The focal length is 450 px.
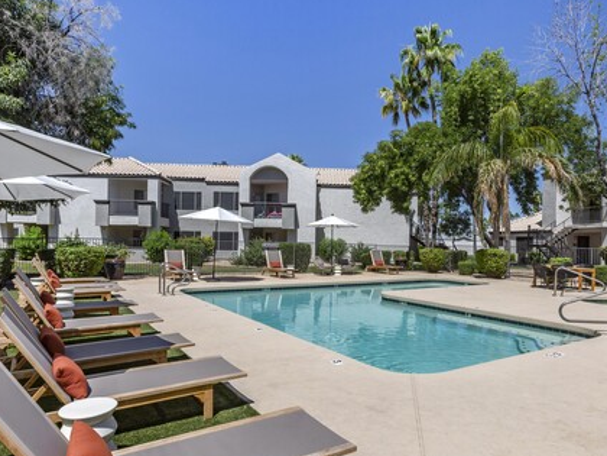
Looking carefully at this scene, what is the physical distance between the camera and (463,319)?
11105 mm

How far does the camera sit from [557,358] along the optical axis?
6168mm

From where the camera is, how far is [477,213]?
22.9m

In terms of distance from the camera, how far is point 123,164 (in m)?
37.0

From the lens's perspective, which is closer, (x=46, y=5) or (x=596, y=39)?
(x=46, y=5)

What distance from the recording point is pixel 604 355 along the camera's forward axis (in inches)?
249

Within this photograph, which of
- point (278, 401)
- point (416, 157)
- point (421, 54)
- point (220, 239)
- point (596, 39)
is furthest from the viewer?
point (220, 239)

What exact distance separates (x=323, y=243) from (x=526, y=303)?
16436 mm

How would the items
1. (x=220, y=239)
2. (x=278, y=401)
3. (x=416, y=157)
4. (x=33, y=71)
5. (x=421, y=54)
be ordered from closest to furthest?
(x=278, y=401) → (x=33, y=71) → (x=416, y=157) → (x=421, y=54) → (x=220, y=239)

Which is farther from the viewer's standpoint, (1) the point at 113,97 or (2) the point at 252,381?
(1) the point at 113,97

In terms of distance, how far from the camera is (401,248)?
32.5 meters

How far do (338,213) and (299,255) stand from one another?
42.9 ft

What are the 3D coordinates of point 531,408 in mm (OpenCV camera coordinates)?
(2298, 1824, 4253)

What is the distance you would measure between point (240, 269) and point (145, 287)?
24.5ft

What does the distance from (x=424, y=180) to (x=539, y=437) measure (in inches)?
841

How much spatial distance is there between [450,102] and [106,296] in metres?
20.0

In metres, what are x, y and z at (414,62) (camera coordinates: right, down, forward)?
(7.29, -10.72, 29.69)

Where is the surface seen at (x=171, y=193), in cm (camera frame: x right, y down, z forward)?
(-1067, -273, 3794)

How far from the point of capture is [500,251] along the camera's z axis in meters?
20.7

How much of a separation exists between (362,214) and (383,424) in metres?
31.7

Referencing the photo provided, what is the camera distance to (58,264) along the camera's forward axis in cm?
1591

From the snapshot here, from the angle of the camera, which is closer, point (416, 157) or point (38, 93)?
point (38, 93)

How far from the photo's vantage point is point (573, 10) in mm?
19189
